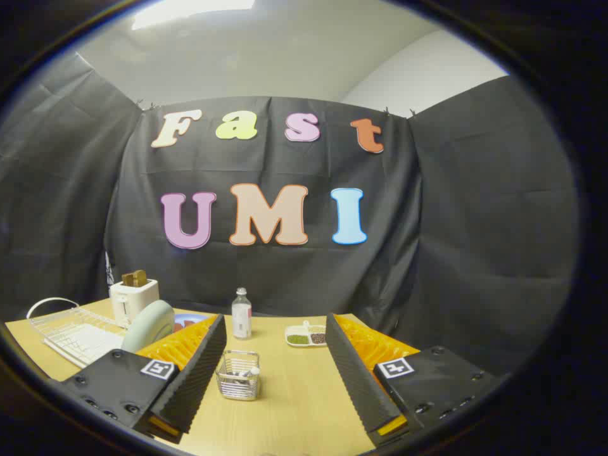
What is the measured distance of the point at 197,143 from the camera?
954 mm

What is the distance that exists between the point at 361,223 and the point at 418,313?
0.62 m

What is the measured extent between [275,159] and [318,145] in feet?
0.87

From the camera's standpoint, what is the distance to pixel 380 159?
3.570 feet

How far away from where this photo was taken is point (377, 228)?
0.99 meters

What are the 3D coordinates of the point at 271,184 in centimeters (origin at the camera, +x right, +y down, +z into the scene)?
(-15.8, -24.8, 99.7)

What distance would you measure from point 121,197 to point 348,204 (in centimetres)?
121.5

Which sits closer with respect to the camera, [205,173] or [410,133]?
[205,173]

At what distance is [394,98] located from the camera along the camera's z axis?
1254mm

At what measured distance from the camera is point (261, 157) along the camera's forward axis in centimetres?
100.9

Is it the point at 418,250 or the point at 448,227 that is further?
the point at 418,250

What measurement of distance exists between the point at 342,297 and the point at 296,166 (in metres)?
0.78

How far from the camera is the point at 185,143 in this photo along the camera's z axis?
94.0cm

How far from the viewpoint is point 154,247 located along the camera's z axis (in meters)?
0.85

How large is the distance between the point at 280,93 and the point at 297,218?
45.55 inches

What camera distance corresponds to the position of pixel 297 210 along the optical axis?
996 mm

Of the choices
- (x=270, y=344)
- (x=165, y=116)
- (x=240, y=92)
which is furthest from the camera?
(x=240, y=92)

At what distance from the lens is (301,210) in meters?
1.00

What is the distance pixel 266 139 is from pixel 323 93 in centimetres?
111.7

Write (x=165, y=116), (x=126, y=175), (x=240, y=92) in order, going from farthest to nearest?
1. (x=240, y=92)
2. (x=165, y=116)
3. (x=126, y=175)

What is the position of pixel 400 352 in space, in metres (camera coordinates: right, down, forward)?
(0.051, 0.070, 0.078)

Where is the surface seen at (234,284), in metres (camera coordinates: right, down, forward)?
(-0.325, 0.308, 0.910)

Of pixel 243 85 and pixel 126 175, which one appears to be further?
pixel 243 85
